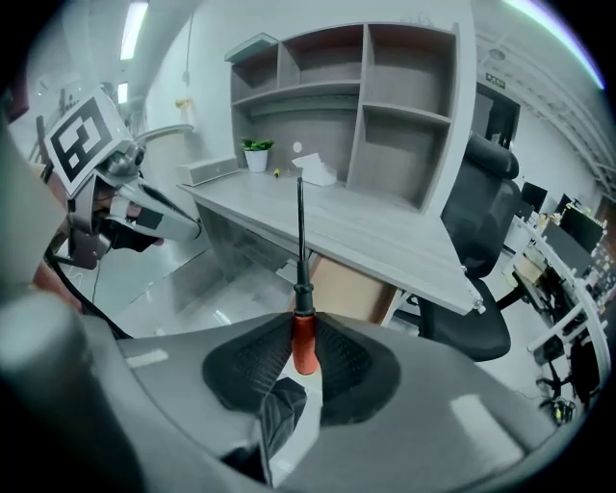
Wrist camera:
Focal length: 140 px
how far away is the surface at [294, 119] from the surface at [385, 124]
No need to be exact.
39 cm
how far away is the surface at [181, 166] from the surface at [259, 266]
No need to be exact.
83 cm
how far away is the surface at [186, 204] from the surface at [321, 111]
No need to be exact.
111 cm
Give the depth of the surface at [259, 266] relative to the camera. No need to be exact.
109 cm
